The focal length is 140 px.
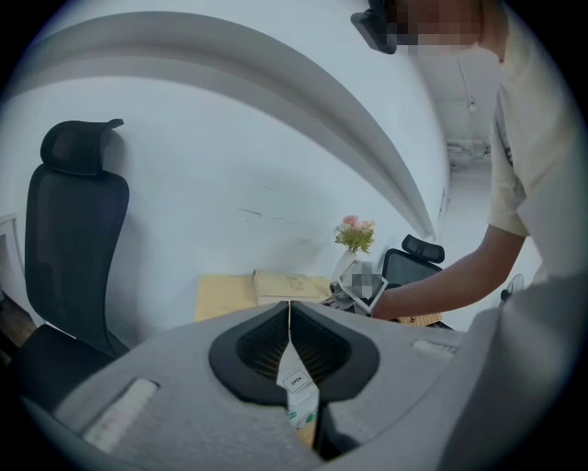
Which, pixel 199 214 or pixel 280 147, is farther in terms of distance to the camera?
pixel 280 147

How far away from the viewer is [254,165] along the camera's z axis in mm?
430

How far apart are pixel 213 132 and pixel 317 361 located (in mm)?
541

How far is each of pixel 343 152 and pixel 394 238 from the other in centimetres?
99.1

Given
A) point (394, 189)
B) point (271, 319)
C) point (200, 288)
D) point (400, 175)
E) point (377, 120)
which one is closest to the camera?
point (271, 319)

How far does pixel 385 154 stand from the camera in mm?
614

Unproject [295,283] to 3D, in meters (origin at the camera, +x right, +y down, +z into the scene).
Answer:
(0.006, 0.188, 0.505)

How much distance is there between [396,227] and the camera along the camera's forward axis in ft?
3.586

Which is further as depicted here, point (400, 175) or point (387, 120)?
point (400, 175)

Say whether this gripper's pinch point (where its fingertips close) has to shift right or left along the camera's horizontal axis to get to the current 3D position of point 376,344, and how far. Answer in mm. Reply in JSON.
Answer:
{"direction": "right", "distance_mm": 29}

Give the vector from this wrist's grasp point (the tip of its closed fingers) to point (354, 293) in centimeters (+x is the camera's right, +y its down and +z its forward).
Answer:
(9.7, 5.1, 11.0)

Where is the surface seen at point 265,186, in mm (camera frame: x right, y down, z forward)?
(-101, -168, 468)

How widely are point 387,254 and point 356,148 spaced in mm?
869

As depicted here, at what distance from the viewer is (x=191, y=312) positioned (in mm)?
442

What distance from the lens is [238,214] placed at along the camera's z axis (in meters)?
0.451

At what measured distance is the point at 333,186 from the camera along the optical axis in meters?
0.614

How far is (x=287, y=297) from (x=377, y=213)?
31.96 inches

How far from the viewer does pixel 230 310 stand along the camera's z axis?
338 millimetres

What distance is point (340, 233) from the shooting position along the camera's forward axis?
1.694ft

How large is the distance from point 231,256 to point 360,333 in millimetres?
495

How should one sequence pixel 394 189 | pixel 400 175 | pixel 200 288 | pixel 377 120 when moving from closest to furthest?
pixel 200 288 < pixel 377 120 < pixel 400 175 < pixel 394 189

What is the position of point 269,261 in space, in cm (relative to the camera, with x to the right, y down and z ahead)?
(-9.9, 11.4, 55.7)

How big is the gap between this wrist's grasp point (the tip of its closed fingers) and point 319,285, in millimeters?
551

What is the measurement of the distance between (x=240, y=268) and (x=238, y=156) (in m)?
0.396

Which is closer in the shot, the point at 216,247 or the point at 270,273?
the point at 216,247

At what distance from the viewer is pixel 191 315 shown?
1.458ft

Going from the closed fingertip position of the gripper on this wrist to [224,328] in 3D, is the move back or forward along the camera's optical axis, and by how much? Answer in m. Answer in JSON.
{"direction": "back", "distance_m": 0.050}
